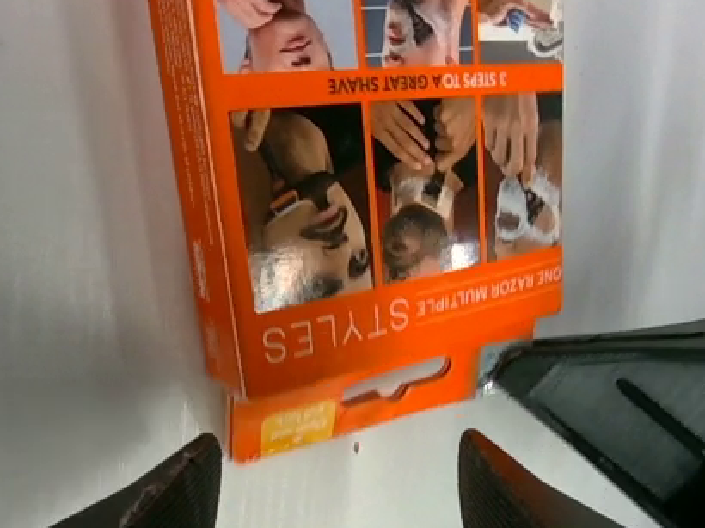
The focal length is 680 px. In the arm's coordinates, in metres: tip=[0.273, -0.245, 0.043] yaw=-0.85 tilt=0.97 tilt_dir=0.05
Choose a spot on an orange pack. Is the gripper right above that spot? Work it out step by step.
Orange pack: pixel (367, 97)
Spot straight below the gripper: (270, 425)
Error right in the picture: about 0.012 m
Error up in the picture: about 0.076 m
Picture right, in the arm's axes = (cos(yaw), sin(yaw)) = (cos(-0.85), sin(-0.85)) = (0.660, -0.751)
Picture up, in the arm's axes = (-sin(yaw), cos(yaw)) = (0.751, 0.660)
Move = error right * picture right + error up * picture up = 0.012 * (0.660, -0.751) + 0.076 * (0.751, 0.660) = (0.065, 0.041) m
Target = tip + move = (0.273, -0.245) + (0.065, 0.041) = (0.338, -0.204) m
Length of the move = sqrt(0.065^2 + 0.041^2) = 0.077 m
Lined up (within 0.02 m)? 0.077 >= 0.02, so no
